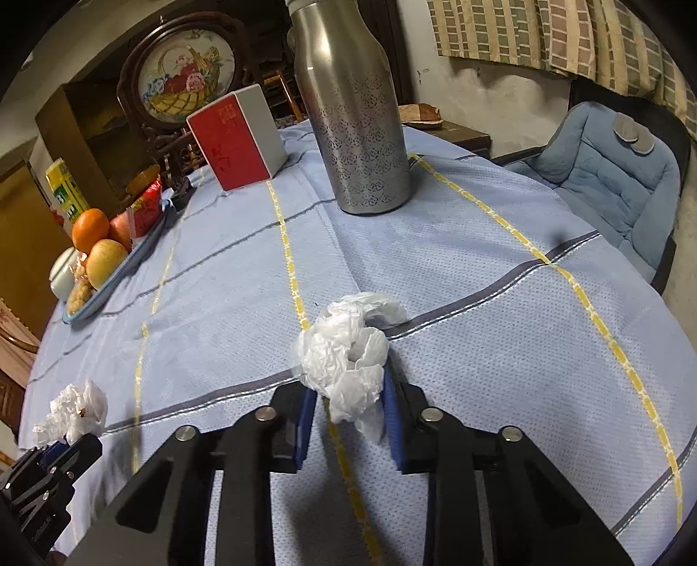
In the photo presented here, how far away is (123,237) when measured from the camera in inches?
12.05

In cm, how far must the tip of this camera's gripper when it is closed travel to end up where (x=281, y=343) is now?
5.5

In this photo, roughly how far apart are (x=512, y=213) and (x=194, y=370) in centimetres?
26.4

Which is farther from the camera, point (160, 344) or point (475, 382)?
point (160, 344)

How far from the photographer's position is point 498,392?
0.356 ft

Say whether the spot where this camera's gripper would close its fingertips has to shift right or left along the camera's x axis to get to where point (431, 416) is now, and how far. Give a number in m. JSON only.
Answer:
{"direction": "right", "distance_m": 0.024}

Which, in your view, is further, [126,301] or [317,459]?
[126,301]

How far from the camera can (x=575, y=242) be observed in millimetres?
137

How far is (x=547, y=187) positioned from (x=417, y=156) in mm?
135

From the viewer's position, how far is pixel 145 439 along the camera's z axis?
13.1cm

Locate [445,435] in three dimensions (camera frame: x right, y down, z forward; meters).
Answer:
(0.028, 0.041, 0.067)

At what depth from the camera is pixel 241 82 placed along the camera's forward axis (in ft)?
1.11

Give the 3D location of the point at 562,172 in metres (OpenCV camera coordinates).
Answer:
(0.636, -0.370, 0.549)

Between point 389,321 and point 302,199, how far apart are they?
195mm

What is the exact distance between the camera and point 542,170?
0.59 meters

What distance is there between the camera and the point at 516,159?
0.61 metres

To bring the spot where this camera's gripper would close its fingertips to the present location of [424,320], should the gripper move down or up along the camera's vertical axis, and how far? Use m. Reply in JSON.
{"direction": "up", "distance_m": 0.022}

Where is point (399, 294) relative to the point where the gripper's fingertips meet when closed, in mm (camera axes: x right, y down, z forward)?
(29, -37, 33)

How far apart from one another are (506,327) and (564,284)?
2.07 inches

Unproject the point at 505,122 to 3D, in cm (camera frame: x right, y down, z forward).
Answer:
(65.4, -72.8, 81.4)

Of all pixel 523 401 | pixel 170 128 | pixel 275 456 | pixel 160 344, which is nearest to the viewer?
pixel 275 456

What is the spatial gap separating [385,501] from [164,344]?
0.21 m

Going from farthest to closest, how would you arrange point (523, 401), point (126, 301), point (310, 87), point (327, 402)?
point (126, 301) > point (310, 87) > point (327, 402) > point (523, 401)

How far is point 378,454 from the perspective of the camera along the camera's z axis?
4.16 inches

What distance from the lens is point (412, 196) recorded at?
0.23 metres

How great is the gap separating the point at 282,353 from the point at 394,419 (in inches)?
3.69

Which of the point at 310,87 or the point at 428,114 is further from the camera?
the point at 428,114
